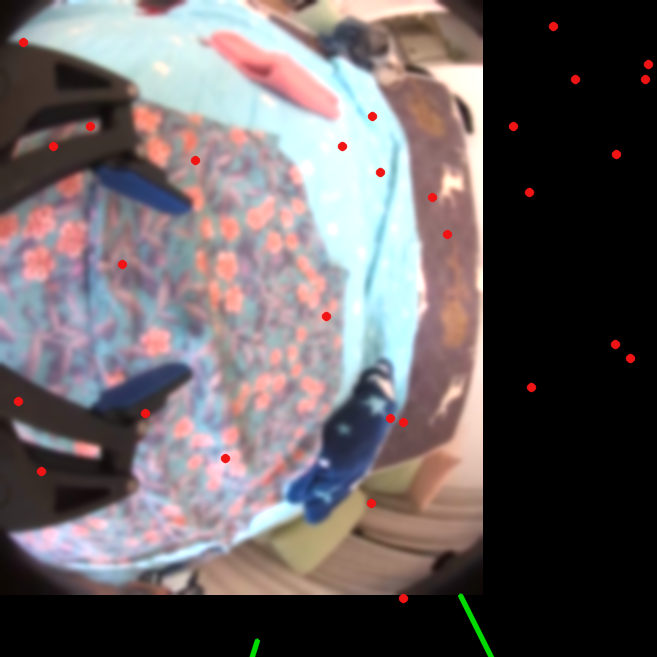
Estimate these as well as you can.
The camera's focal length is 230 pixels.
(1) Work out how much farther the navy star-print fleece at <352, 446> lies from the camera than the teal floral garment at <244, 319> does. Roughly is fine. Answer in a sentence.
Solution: In this image, the navy star-print fleece at <352, 446> is behind the teal floral garment at <244, 319> by roughly 7 cm.
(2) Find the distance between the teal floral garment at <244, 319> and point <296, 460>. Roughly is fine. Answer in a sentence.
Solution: The Euclidean distance from the teal floral garment at <244, 319> to point <296, 460> measures 21 cm.
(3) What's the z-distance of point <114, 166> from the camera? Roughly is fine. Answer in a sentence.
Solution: The camera is separated from point <114, 166> by 6 cm.
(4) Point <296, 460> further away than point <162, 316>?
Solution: Yep.
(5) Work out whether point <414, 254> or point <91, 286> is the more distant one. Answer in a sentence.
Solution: Of point <414, 254> and point <91, 286>, the more distant from the viewpoint is point <414, 254>.
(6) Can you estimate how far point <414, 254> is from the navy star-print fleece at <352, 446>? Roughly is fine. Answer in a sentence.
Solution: Measured point to point, the navy star-print fleece at <352, 446> and point <414, 254> are 58 cm apart.
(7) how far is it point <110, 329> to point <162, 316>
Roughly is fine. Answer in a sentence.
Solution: Taking depth into account, point <110, 329> and point <162, 316> are 3 cm apart.
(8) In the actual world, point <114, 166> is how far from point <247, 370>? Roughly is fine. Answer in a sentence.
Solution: The estimated distance from point <247, 370> to point <114, 166> is 16 cm.
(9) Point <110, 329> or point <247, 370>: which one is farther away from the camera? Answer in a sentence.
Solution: Ranking point <110, 329> and point <247, 370> by depth, the farther comes out as point <247, 370>.
